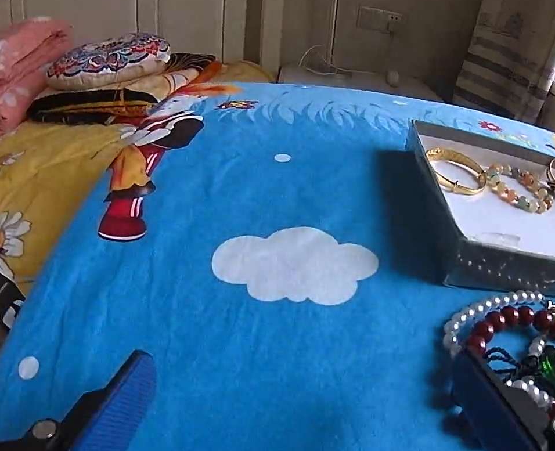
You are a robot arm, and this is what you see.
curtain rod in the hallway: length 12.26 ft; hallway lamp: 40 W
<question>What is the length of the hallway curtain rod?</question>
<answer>12.26 ft</answer>
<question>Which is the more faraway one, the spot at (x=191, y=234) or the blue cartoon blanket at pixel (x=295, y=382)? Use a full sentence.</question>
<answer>Checking the spot at (x=191, y=234) against the blue cartoon blanket at pixel (x=295, y=382), the farther from the camera turns out to be the spot at (x=191, y=234).</answer>
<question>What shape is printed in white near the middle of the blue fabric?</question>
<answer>A puffy white cloud is printed there.</answer>
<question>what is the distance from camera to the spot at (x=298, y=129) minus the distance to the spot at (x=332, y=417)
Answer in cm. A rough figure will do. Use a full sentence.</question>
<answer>The depth offset of the spot at (x=298, y=129) relative to the spot at (x=332, y=417) is 21 cm.</answer>
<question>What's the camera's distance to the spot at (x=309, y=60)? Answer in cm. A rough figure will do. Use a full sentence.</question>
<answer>The camera sees the spot at (x=309, y=60) at a depth of 114 cm.</answer>
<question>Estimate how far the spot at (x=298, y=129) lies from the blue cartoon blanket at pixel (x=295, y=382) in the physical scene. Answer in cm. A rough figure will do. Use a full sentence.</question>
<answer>From the blue cartoon blanket at pixel (x=295, y=382) to the spot at (x=298, y=129) it is 25 cm.</answer>
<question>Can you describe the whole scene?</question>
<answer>A blue cloth with cartoon prints is spread out in a room, with an open box of bracelets on the right and more beaded bracelets lying beside it. Folded bedding and a patterned cushion sit on yellow floral fabric at the left. A wall socket and a curtain are in the background, and two gripper fingers show at the bottom edge.</answer>
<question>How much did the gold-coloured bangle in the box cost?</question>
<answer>I can't tell from the photo.</answer>
